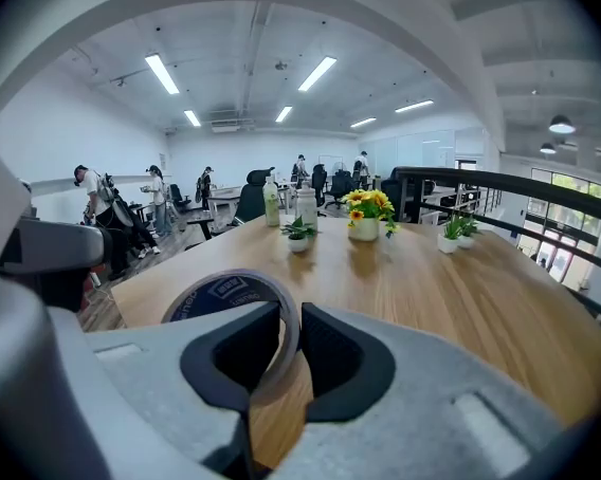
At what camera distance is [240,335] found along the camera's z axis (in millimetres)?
68

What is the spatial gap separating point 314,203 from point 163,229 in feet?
13.363

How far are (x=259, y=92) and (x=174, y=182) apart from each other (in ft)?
14.293

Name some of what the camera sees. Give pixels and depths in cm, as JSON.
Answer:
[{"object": "roll", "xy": [228, 291], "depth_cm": 12.2}]

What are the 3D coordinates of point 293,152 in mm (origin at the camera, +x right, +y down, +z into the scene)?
(-235, -3182, 5325)

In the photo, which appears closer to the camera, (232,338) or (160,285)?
(232,338)

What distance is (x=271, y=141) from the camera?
5.032 meters

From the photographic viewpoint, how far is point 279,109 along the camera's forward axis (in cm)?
447.4

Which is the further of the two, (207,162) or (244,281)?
(207,162)

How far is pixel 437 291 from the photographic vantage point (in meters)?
0.271

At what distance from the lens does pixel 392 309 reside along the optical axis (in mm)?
254

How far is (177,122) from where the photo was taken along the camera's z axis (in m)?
3.712

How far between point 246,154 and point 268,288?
6.074 meters

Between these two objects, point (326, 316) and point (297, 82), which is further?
point (297, 82)

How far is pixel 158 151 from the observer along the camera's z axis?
3.705 m

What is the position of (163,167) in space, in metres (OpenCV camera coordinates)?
(-4.793, -2.460, 4.158)

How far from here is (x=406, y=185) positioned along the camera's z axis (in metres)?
1.034

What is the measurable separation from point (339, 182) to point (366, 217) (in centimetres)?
402.7
